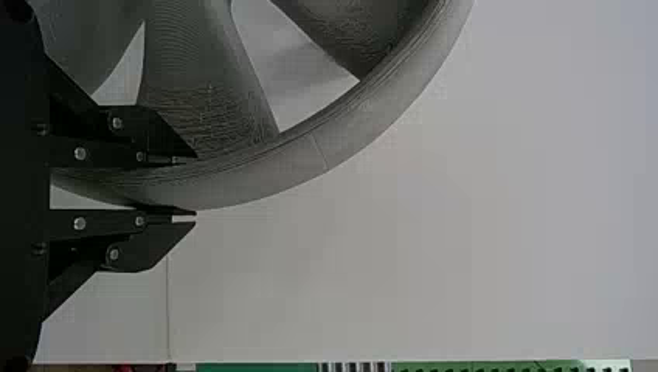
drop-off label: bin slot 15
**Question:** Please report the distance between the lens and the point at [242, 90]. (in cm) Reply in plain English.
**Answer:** That's 14.8 centimeters.

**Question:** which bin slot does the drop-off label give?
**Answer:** The label gives bin slot 15.

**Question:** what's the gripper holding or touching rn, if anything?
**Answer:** It has the rim of a gray, spoked, wheel-like part between its jaws.

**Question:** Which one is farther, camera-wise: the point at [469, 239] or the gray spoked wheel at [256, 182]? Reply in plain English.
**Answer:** The point at [469, 239] lies farther out.

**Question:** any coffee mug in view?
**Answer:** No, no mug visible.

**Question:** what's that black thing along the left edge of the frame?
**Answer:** The robot's gripper.

